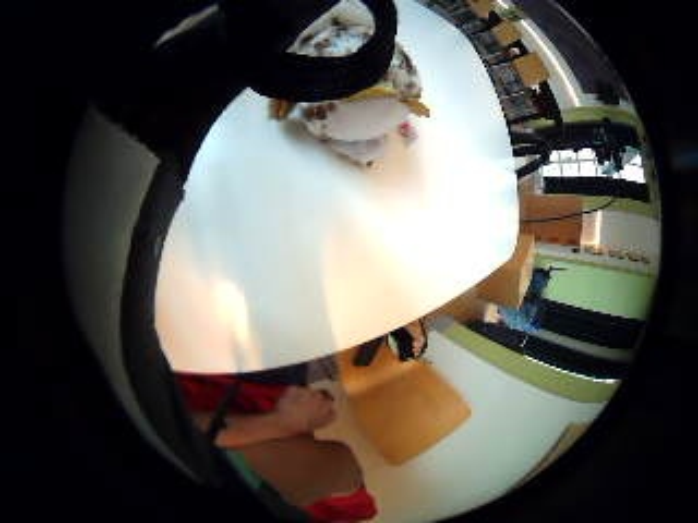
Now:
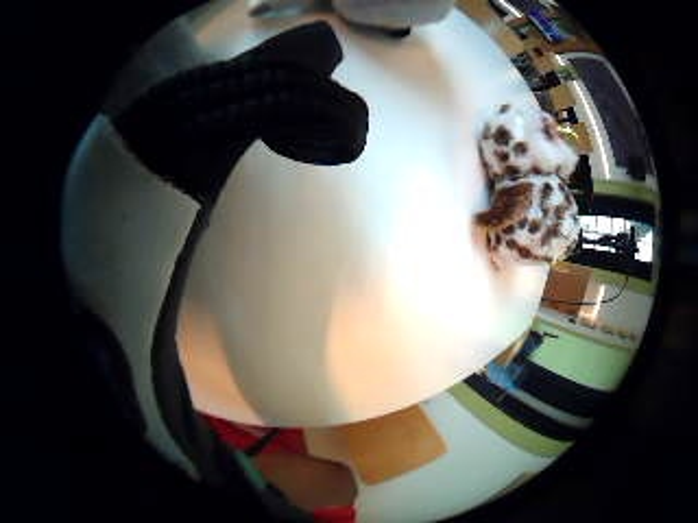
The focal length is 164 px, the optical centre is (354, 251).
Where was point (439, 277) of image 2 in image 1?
[242, 187]
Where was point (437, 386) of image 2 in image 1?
[348, 331]
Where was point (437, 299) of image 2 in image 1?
[250, 208]
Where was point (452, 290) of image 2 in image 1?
[270, 196]
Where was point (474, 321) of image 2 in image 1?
[348, 233]
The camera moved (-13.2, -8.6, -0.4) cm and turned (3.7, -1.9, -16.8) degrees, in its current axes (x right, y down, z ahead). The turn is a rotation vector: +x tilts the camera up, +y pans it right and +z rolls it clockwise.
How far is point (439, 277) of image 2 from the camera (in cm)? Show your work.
Match in image 1: (242, 187)
Lens distortion: too large to triangulate
Estimated depth ≈ 11.8 cm
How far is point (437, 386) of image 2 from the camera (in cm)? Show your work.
Match in image 1: (348, 331)
Lens distortion: too large to triangulate
Estimated depth ≈ 15.6 cm
